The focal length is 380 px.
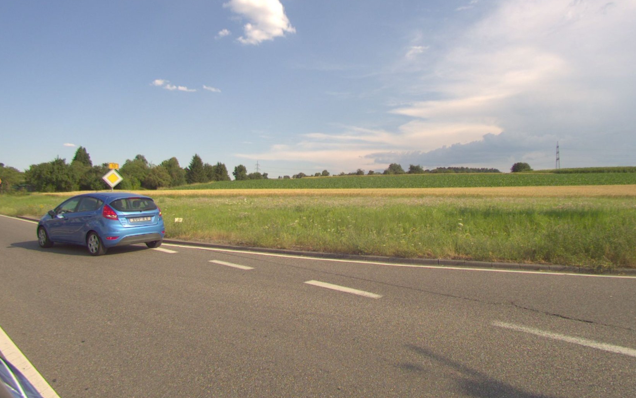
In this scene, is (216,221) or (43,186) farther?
(43,186)

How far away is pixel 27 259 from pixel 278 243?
5547mm

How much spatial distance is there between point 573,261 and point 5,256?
1223 centimetres

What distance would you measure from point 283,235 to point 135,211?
352cm

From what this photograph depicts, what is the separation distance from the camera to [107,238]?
8.59m

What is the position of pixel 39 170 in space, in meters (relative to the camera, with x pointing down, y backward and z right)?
(-5.21, -71.95, -51.99)

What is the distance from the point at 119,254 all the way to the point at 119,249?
0.34ft

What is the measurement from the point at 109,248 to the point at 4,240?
20.8 feet

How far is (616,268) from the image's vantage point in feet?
23.0

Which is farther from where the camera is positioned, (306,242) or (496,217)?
(496,217)

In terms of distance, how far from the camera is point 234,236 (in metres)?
11.9

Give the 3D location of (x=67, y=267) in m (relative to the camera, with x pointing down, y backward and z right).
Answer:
(1.30, -7.61, -4.91)

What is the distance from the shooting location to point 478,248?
8049 mm

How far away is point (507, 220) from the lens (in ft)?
37.7

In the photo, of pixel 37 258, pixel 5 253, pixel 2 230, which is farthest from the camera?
pixel 2 230

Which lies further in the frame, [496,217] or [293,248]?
[496,217]

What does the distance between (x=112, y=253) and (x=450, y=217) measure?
9.69 metres

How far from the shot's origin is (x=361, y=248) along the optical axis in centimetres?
845

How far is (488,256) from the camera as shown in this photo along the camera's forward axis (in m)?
7.84

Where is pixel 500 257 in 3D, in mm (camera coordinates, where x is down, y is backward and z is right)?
(1156, -7833, 3718)

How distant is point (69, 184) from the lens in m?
74.4

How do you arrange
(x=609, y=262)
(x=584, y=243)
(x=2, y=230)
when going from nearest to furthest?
(x=609, y=262)
(x=584, y=243)
(x=2, y=230)

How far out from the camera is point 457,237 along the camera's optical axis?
10.6 metres
